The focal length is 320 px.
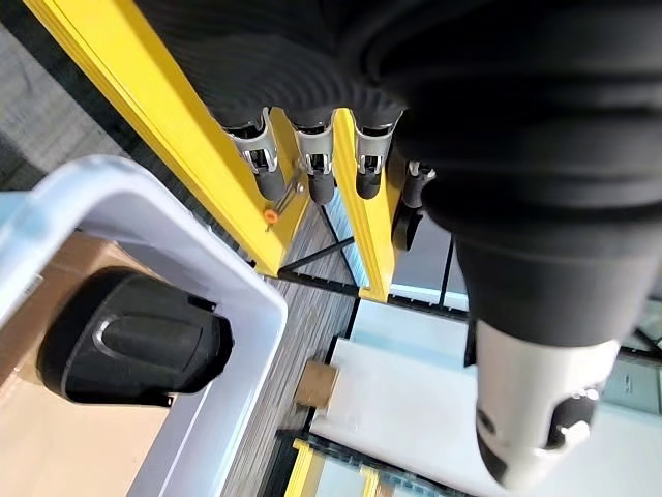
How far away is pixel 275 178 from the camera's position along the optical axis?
0.164m

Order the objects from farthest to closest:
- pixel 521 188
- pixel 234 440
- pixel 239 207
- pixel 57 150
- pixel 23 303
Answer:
pixel 239 207
pixel 57 150
pixel 234 440
pixel 23 303
pixel 521 188

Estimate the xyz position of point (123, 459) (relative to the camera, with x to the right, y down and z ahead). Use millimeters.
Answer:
(-261, 234, 395)

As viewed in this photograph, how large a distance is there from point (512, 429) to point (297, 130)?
13.1 cm

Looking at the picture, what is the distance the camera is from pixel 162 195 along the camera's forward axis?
323 mm

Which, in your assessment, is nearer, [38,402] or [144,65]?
[38,402]

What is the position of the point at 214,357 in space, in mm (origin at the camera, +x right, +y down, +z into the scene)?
(-189, 139, 496)

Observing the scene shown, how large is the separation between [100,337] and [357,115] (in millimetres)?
345

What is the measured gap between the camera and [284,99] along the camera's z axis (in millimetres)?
88

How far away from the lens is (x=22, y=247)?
21.4 centimetres

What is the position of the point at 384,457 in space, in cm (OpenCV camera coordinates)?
(26.1, 108.1, 184.9)

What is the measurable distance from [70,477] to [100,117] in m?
0.666

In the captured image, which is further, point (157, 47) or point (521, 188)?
point (157, 47)

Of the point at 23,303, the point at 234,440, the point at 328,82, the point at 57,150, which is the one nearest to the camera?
the point at 328,82

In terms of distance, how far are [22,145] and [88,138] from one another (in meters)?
0.117

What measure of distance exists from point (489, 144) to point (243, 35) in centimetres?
5.5

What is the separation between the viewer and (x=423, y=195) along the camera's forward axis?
0.228ft

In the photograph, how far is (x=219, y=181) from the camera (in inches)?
30.62

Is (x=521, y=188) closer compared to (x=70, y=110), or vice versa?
(x=521, y=188)

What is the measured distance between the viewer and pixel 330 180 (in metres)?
0.178

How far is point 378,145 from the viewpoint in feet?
0.470

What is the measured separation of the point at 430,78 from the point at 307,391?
186.3cm

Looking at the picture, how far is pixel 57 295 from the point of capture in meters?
0.302
